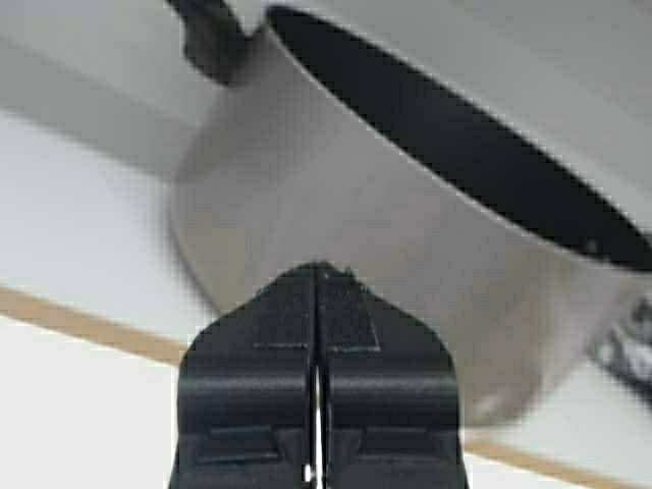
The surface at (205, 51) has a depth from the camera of 15 inches.
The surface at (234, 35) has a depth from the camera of 15 inches.
